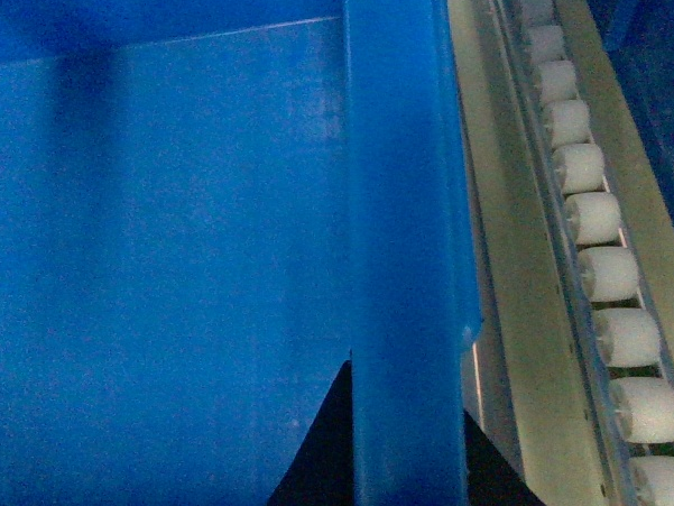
Say how far the surface at (221,183) is from the roller track at (602,233).
215 mm

Let me know the depth of the surface at (564,425).
220 mm

The surface at (58,65) is how far from the surface at (215,33)?
108 mm

The surface at (564,425) and the surface at (384,112): distance?
212 mm

